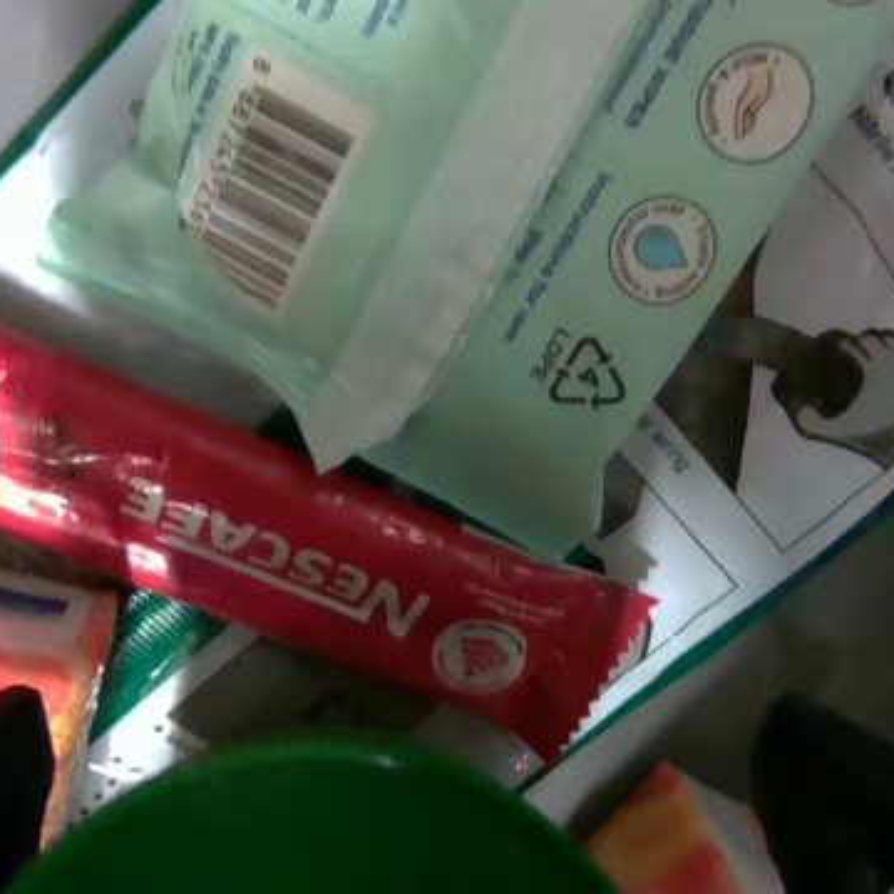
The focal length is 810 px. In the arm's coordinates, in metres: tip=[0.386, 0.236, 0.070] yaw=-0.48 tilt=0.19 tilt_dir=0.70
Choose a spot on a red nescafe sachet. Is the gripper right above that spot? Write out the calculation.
Red nescafe sachet: pixel (165, 507)
Where the gripper would land: (375, 612)
Error right in the image ≈ -0.031 m
Error up in the image ≈ 0.018 m
Image right, in the arm's axes = (cos(yaw), sin(yaw)) = (cos(-0.48), sin(-0.48)) = (0.887, -0.462)
Image up, in the arm's axes = (-sin(yaw), cos(yaw)) = (0.462, 0.887)
Move = error right * image right + error up * image up = -0.031 * (0.887, -0.462) + 0.018 * (0.462, 0.887) = (-0.019, 0.030) m
New position = tip + move = (0.386, 0.236) + (-0.019, 0.030) = (0.367, 0.266) m
Distance to move = sqrt((-0.019)^2 + 0.030^2) = 0.036 m
Lined up (within 0.02 m)? 0.036 >= 0.02, so no
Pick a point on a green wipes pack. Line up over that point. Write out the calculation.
Green wipes pack: pixel (440, 224)
Where the gripper would land: (375, 612)
Error right in the image ≈ 0.008 m
Error up in the image ≈ 0.057 m
Image right, in the arm's axes = (cos(yaw), sin(yaw)) = (cos(-0.48), sin(-0.48)) = (0.887, -0.462)
Image up, in the arm's axes = (-sin(yaw), cos(yaw)) = (0.462, 0.887)
Move = error right * image right + error up * image up = 0.008 * (0.887, -0.462) + 0.057 * (0.462, 0.887) = (0.033, 0.047) m
New position = tip + move = (0.386, 0.236) + (0.033, 0.047) = (0.419, 0.283) m
Distance to move = sqrt(0.033^2 + 0.047^2) = 0.057 m
Lined up before moving (within 0.02 m)? 0.057 >= 0.02, so no
